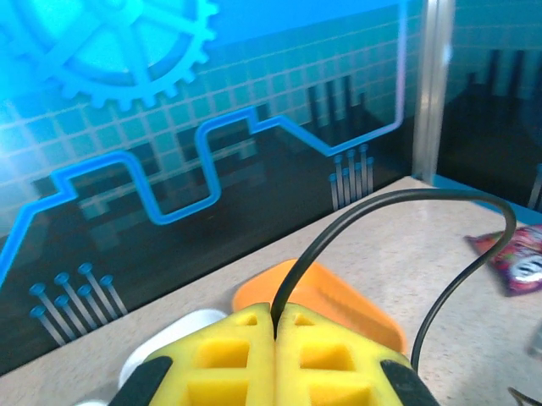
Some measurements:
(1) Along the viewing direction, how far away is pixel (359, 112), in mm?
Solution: 708mm
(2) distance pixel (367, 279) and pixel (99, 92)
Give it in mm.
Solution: 524mm
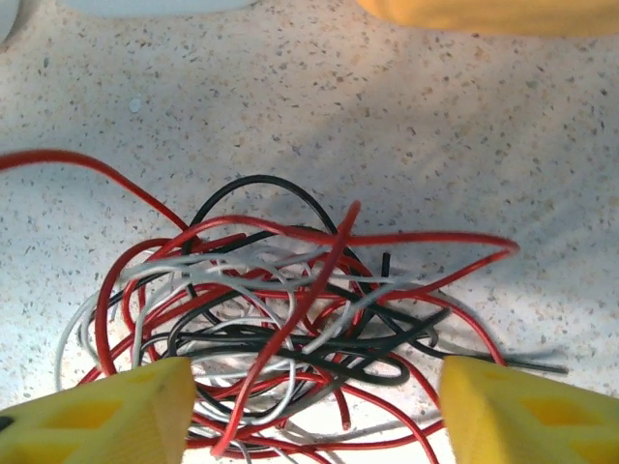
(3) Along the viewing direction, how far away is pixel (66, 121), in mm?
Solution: 209mm
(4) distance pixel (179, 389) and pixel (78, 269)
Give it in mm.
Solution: 156mm
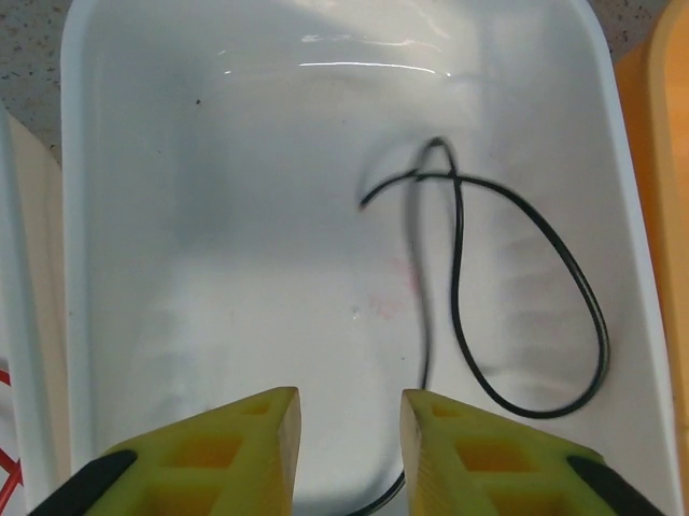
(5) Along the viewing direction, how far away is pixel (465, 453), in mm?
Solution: 70mm
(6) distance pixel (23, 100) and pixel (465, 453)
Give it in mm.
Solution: 201mm
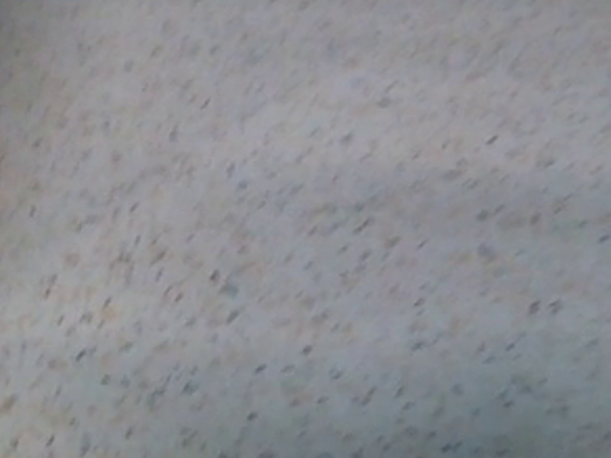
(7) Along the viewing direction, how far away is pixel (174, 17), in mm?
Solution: 351mm
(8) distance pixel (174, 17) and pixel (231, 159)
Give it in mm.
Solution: 93mm
